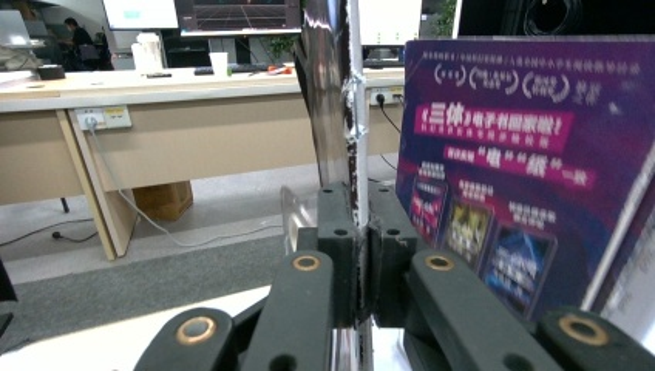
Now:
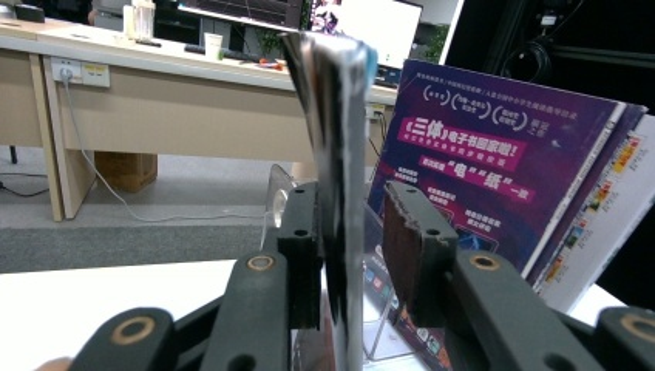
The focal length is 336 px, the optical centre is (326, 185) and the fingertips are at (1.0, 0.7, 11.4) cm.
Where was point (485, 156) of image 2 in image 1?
[522, 139]
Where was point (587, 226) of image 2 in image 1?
out of view
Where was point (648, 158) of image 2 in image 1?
out of view
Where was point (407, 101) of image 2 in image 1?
[417, 87]
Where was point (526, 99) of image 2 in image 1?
[563, 59]
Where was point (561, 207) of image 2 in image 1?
[637, 189]
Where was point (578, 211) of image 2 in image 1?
out of view
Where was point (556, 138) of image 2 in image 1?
[615, 101]
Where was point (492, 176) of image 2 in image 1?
[534, 162]
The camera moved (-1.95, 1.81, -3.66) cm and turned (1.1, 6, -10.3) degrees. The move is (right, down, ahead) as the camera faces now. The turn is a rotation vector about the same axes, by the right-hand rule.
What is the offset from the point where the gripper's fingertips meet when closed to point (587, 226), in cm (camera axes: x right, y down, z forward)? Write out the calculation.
Match in image 1: out of view, so can't triangulate
Estimated depth ≈ 27.7 cm
Right of the camera ≈ 21.8 cm
Down from the camera ≈ 3.4 cm
Offset = (right, down, depth) − fingertips = (21.8, 3.4, 27.7) − (1.0, 0.7, 11.4) = (20.8, 2.7, 16.3) cm
Is that point where the fingertips would close? no
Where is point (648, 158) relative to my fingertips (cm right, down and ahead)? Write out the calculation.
Match in image 1: out of view, so can't triangulate
Estimated depth ≈ 24.9 cm
Right of the camera = (x − centre x) × depth / focal length = (648 − 326) × 24.9 / 336 = 23.9 cm
Down from the camera = (y − centre y) × depth / focal length = (158 − 185) × 24.9 / 336 = -2.0 cm
Offset = (right, down, depth) − fingertips = (23.9, -2.0, 24.9) − (1.0, 0.7, 11.4) = (22.9, -2.7, 13.5) cm
Is that point where the fingertips would close? no
